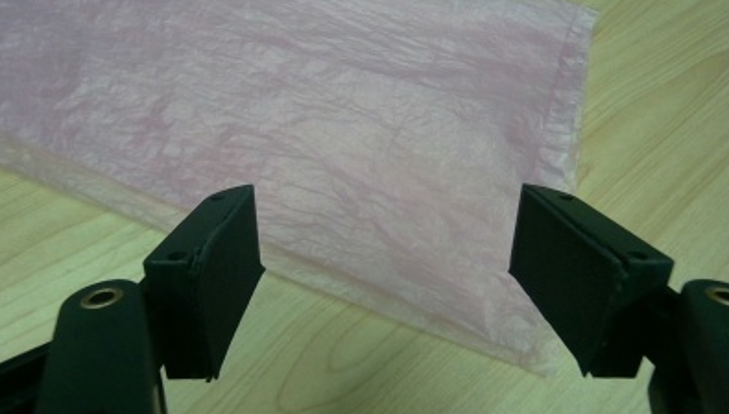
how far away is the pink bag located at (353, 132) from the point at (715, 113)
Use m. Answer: 0.194 m
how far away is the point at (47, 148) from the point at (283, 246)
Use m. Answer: 0.127 m
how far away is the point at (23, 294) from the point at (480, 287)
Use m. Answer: 0.180 m
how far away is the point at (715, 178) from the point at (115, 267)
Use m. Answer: 0.275 m
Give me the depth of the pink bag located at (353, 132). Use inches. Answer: 8.0 in
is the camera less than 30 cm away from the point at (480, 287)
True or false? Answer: true
